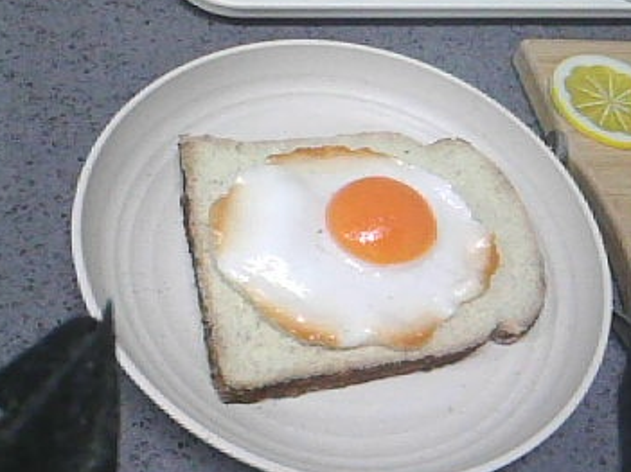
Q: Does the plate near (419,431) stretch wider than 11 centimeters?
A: Yes
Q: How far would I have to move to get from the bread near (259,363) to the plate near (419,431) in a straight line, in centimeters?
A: Around 6 centimeters
